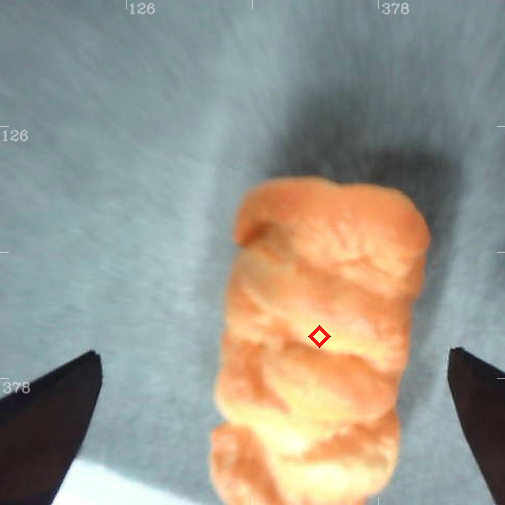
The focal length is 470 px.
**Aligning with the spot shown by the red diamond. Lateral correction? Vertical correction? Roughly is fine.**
right 1 centimeter, then up 1 centimeter

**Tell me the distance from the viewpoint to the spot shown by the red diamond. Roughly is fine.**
12 centimeters

